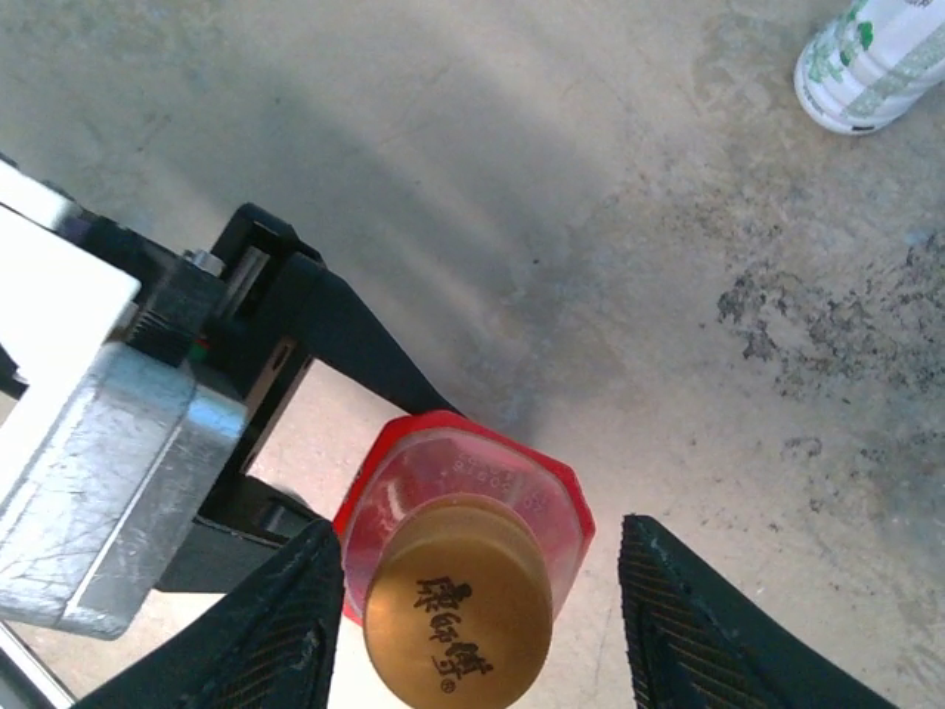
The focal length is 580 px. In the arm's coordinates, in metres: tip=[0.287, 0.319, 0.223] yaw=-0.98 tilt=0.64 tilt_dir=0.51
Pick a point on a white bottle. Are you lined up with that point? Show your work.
White bottle: pixel (874, 59)
Spot straight below the gripper: (481, 548)
Gap right in the image ≈ 0.207 m
Gap up in the image ≈ 0.204 m
Image right, in the arm's axes = (cos(yaw), sin(yaw)) = (cos(-0.98), sin(-0.98)) = (0.557, -0.830)
Image up, in the arm's axes = (-sin(yaw), cos(yaw)) = (0.830, 0.557)
Move = gap right × image right + gap up × image up = 0.207 × (0.557, -0.830) + 0.204 × (0.830, 0.557) = (0.285, -0.058) m
Target = tip + move = (0.287, 0.319) + (0.285, -0.058) = (0.572, 0.261) m
Distance to move = √(0.285² + (-0.058)²) = 0.291 m
Lined up (within 0.02 m)? 0.291 ≥ 0.02, so no
